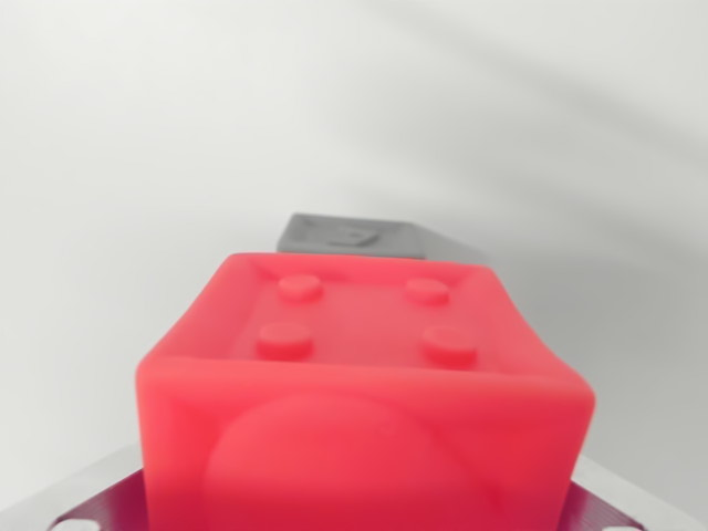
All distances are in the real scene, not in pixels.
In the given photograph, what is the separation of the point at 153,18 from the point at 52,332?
149 mm

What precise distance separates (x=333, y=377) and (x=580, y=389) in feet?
0.10

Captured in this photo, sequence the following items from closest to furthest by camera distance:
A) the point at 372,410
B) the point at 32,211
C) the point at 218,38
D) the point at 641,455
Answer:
the point at 372,410, the point at 218,38, the point at 32,211, the point at 641,455

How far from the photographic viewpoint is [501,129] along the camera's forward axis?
0.784 ft

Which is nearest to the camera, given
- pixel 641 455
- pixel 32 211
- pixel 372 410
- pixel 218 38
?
pixel 372 410

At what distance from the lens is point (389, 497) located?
73 millimetres

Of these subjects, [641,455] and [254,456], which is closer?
[254,456]

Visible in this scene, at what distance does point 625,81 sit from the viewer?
0.766ft

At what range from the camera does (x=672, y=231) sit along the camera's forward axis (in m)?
0.25

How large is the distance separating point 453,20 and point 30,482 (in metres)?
0.30

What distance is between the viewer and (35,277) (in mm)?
257

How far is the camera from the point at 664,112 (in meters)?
0.24

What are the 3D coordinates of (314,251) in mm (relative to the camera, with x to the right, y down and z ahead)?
(-17, -5, 197)

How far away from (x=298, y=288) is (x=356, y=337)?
16 millimetres

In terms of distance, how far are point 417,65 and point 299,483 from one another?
0.646 ft

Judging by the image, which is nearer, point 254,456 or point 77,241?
point 254,456

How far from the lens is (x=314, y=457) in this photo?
0.07m

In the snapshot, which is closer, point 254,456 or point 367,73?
point 254,456

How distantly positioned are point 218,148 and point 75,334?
11.3 cm

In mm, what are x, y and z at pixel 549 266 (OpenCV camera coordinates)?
(85, -1, 256)

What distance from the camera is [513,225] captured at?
0.25 m

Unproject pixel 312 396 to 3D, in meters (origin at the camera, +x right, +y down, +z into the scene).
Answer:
(-0.006, 0.015, 0.067)

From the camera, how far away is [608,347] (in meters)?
0.27
